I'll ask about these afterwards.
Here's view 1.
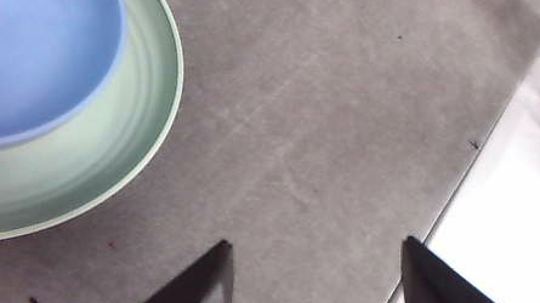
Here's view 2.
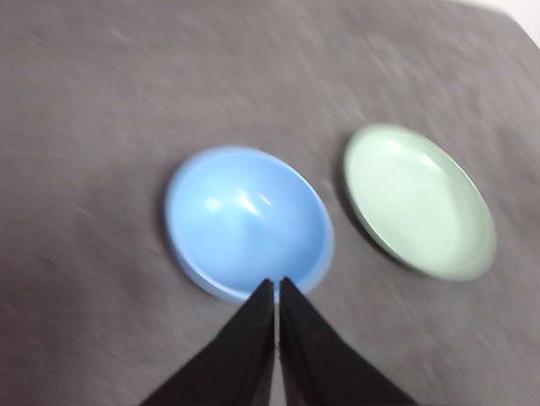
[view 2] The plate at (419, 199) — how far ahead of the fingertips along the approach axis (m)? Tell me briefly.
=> Roughly 0.371 metres ahead of the tips.
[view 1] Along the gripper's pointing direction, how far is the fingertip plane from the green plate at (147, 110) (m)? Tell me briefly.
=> That'd be 0.194 metres.
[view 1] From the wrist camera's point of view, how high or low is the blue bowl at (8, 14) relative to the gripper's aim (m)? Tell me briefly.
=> Around 0.024 metres up, I think.
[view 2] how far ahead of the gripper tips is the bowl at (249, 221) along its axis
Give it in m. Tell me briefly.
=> About 0.242 metres along the axis.
